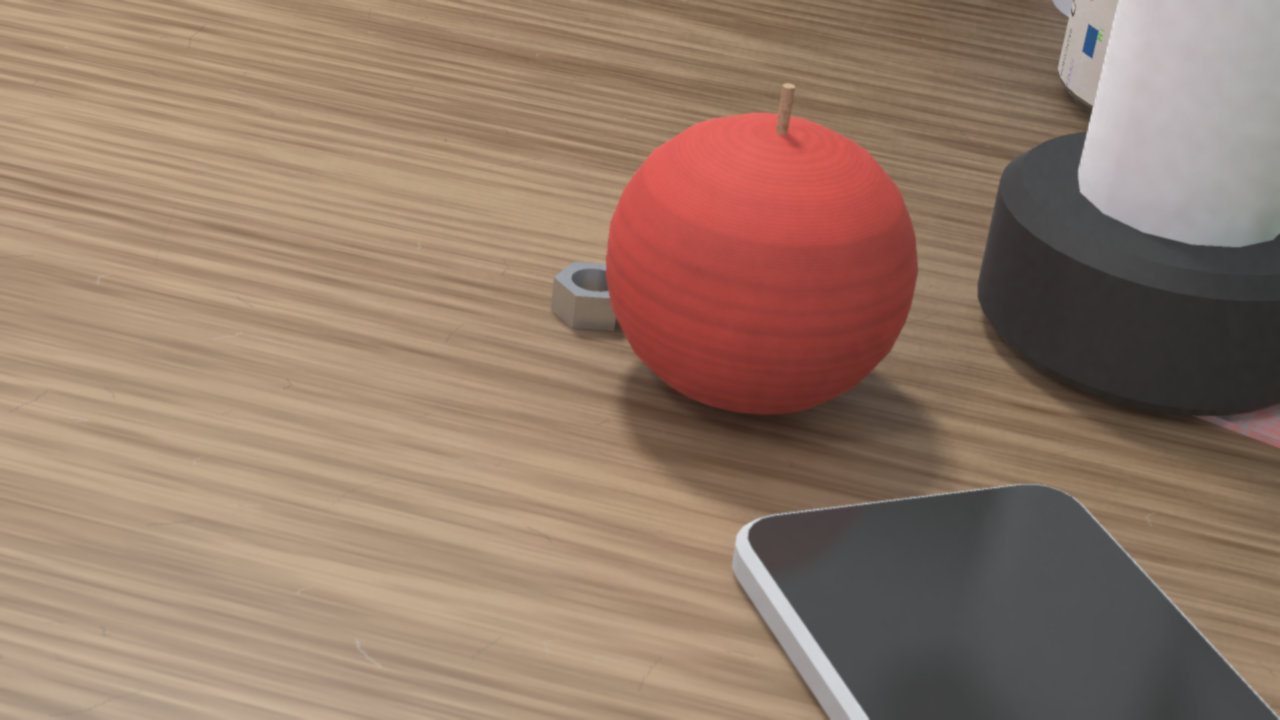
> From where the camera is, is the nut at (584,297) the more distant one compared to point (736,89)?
no
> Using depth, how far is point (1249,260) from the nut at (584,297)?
14.3 centimetres
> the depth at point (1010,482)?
43.9 centimetres
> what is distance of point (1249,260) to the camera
45.7 centimetres
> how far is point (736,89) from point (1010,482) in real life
19.8 centimetres
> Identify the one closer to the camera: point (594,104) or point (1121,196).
point (1121,196)
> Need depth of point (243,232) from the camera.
49.6 centimetres
